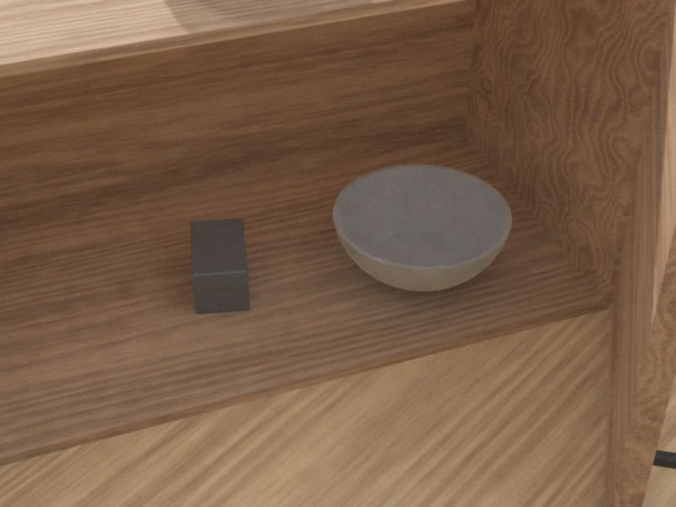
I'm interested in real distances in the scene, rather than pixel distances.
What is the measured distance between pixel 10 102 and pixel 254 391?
0.245m

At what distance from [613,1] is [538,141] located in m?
0.139

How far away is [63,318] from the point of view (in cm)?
69.3

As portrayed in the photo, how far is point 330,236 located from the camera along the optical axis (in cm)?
75.9

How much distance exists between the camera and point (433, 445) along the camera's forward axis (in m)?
0.619

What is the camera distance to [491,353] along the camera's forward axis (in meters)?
0.677

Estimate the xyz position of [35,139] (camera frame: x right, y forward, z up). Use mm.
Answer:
(-196, 733, 74)

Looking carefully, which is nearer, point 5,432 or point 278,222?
point 5,432

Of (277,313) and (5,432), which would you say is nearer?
(5,432)

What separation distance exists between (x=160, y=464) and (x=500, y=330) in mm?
220

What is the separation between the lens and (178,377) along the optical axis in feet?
2.142

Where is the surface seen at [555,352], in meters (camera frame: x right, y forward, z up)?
(0.131, 0.678, -0.060)

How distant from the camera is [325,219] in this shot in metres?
0.775

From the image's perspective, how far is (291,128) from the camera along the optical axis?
0.798 m

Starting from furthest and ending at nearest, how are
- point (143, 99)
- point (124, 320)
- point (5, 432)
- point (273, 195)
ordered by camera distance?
point (273, 195) → point (143, 99) → point (124, 320) → point (5, 432)

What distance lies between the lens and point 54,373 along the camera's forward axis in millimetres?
655

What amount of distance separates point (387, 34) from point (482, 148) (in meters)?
0.116

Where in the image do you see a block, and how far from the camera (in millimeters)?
(220,266), 682 millimeters
